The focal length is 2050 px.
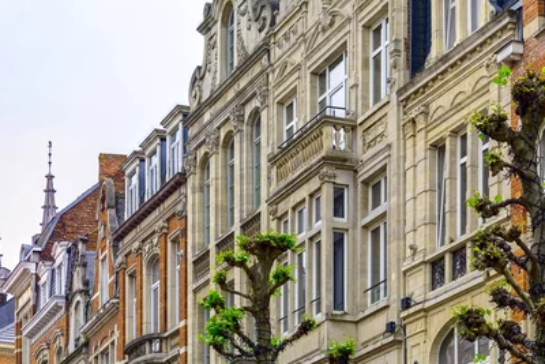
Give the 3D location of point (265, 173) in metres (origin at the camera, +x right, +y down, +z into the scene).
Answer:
(-0.17, -0.18, 45.47)

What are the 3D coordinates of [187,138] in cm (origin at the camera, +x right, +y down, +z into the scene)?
(-217, -111, 5226)

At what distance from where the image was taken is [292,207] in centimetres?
4279

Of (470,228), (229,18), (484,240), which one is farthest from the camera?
(229,18)

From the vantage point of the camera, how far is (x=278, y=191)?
142ft

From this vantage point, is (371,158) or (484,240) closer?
(484,240)

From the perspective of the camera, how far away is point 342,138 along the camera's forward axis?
4089cm

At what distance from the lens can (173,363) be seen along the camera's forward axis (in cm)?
5206

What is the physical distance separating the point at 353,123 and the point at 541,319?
16.8 metres

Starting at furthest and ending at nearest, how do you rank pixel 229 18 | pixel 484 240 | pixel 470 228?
pixel 229 18
pixel 470 228
pixel 484 240

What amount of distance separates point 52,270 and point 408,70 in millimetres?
32295

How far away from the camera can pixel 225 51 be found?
49.5 m

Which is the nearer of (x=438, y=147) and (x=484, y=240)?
(x=484, y=240)

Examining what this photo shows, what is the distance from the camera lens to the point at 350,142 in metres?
40.8

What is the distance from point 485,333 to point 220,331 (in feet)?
31.0

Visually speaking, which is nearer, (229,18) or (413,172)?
(413,172)

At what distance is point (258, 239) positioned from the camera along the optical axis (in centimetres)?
3421

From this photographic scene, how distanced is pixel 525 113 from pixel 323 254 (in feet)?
50.0

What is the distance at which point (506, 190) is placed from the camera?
34324mm

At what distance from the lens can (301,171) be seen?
41.7m

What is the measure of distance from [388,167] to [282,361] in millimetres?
5600

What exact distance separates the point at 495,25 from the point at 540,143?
2.55m

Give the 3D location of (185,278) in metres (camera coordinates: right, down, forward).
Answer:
(-2.16, 2.41, 51.31)
